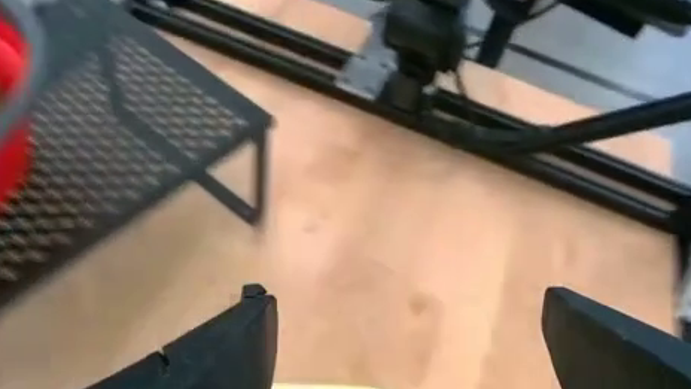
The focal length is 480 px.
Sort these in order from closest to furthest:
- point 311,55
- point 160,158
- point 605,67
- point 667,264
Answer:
point 160,158 < point 667,264 < point 311,55 < point 605,67

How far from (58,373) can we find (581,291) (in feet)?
1.590

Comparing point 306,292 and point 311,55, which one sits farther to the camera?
point 311,55

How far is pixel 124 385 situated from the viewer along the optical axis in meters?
0.063

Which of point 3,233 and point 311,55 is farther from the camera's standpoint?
point 311,55

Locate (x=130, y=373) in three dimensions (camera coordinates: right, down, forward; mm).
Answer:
(-30, 25, 67)

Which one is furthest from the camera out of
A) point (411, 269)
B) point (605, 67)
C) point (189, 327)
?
point (605, 67)

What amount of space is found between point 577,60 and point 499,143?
1861 mm

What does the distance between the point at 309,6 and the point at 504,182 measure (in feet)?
1.283

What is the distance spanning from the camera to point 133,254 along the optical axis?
0.440 m

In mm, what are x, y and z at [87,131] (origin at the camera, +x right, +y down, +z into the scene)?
(-179, -43, 342)

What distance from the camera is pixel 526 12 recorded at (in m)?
0.340

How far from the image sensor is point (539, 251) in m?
0.513

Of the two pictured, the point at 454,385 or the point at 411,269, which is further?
the point at 411,269

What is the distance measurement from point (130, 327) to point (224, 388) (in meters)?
0.369

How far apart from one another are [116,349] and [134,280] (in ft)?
0.205

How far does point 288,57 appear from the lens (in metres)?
0.631

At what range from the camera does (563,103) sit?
678 millimetres

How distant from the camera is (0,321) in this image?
0.386m

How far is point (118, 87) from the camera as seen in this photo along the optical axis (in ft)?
1.226

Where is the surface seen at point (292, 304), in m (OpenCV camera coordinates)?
(-0.047, 0.100, 0.432)

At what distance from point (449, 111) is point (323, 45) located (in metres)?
0.188

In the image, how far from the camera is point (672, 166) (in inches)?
25.68
